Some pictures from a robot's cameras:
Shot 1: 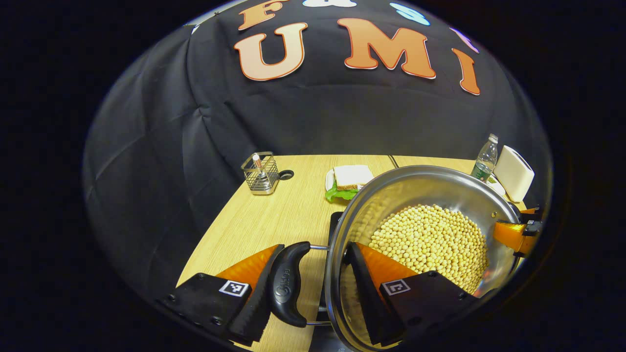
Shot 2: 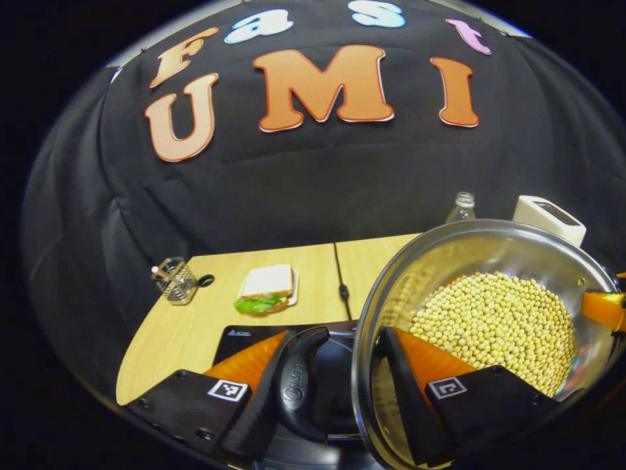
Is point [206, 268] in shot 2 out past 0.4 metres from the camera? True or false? True.
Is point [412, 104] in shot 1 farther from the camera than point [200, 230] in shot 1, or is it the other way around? I think point [200, 230] in shot 1.
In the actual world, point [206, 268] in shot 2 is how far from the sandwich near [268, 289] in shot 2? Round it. approx 0.29 metres
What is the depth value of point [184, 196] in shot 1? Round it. Its depth is about 0.50 metres.
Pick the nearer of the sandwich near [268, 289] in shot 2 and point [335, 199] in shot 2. The sandwich near [268, 289] in shot 2 is nearer.
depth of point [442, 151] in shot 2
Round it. Around 0.45 metres.
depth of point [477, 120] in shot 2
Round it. Looks like 0.37 metres.
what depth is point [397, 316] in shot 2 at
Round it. Maybe 0.15 metres.
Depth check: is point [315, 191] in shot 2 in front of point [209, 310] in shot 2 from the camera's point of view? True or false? False.
